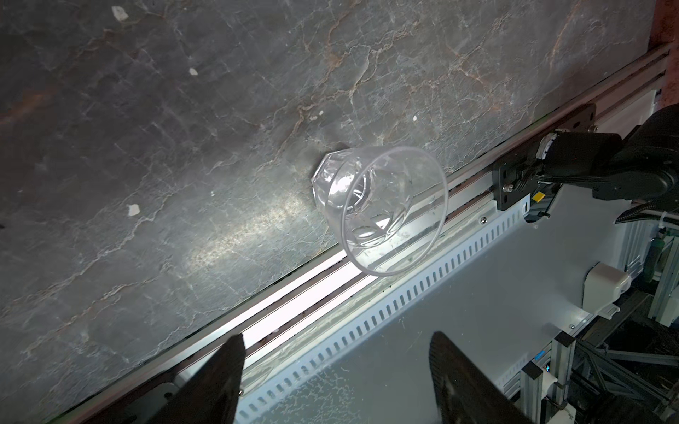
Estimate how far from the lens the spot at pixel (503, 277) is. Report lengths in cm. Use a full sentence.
The estimated depth of the spot at pixel (503, 277) from the camera is 39.1 cm.
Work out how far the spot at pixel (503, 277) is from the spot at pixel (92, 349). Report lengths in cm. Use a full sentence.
The straight-line distance between the spot at pixel (503, 277) and the spot at pixel (92, 349) is 50.8 cm.
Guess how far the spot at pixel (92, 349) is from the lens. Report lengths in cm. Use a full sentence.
Seen from the camera, the spot at pixel (92, 349) lies at a depth of 18.9 cm.
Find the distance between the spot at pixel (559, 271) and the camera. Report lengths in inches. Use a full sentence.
Measured from the camera, the spot at pixel (559, 271) is 18.3 in away.
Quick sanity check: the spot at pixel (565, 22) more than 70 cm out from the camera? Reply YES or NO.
NO
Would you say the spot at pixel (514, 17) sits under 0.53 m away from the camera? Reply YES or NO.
YES
